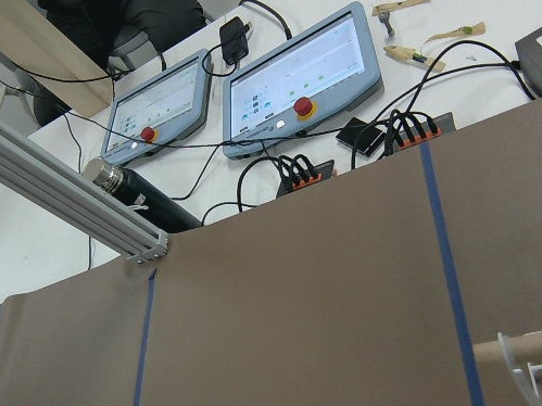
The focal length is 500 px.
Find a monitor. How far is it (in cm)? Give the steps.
Pixel: (324, 72)
Opposite edges: (224, 128), (372, 44)
Size in pixels = √((372 − 224)² + (128 − 44)²) = 170 px
Physical size ≈ 29.1 cm
Depth = focal length × physical size / size in pixels = 500 × 29.1 / 170 = 85.6 cm
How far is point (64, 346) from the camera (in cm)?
75.8
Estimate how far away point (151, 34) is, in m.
1.318
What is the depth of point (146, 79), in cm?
122.8
